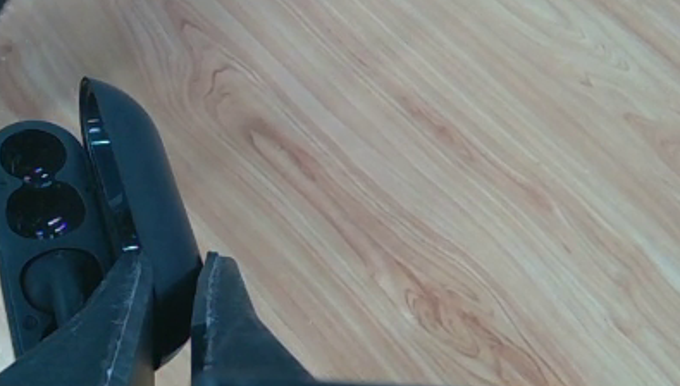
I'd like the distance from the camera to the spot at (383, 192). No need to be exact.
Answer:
425 mm
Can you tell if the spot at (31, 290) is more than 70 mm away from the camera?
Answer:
Yes
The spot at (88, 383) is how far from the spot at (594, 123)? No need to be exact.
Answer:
426 mm
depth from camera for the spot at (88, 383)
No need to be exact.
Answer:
79 mm
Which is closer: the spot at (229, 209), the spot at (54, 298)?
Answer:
The spot at (54, 298)
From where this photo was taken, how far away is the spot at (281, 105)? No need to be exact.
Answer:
437 mm
